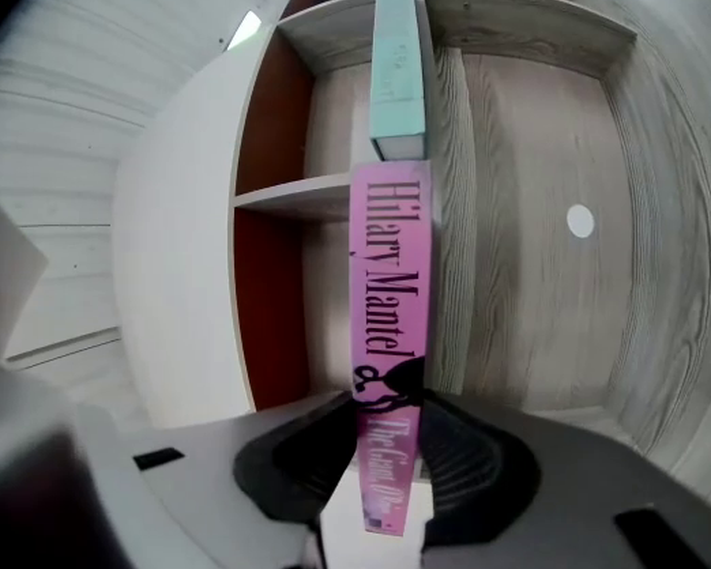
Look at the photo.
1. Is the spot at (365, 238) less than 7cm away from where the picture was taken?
Nope
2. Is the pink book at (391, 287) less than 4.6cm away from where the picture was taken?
Nope
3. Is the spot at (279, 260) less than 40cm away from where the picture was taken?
Yep
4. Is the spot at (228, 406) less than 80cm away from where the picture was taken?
Yep
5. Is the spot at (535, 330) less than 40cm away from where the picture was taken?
Yep
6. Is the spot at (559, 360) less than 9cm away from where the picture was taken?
Nope
